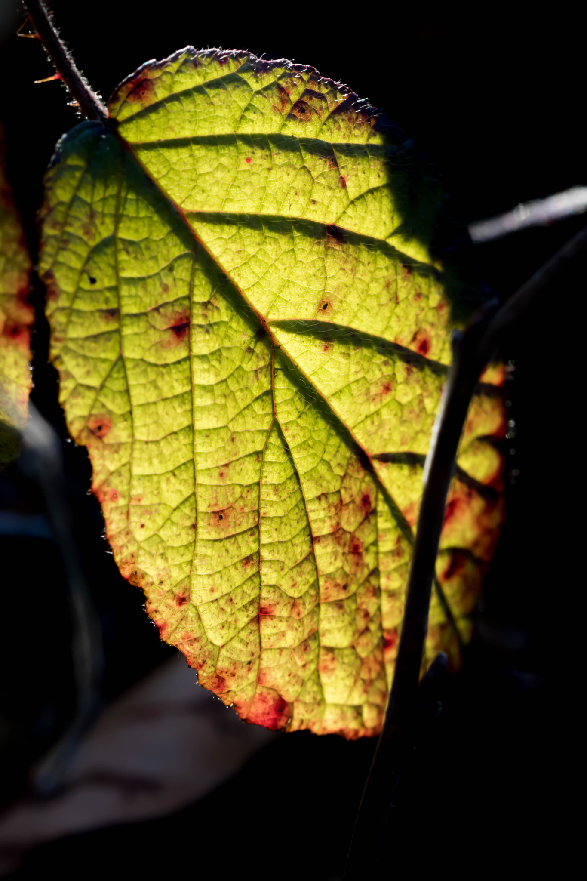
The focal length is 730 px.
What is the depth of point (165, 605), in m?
0.064
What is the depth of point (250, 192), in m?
0.067
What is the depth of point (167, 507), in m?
0.065
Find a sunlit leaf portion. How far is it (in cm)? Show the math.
Pixel: (263, 376)
Edges: (189, 48), (348, 736)
Size in pixels = sqrt((348 - 189)**2 + (736 - 48)**2) = 706 px
Real size ~ 6.5 cm
Depth = focal length * real size / size in pixels = 730 * 6.5 / 706 = 6.7 cm
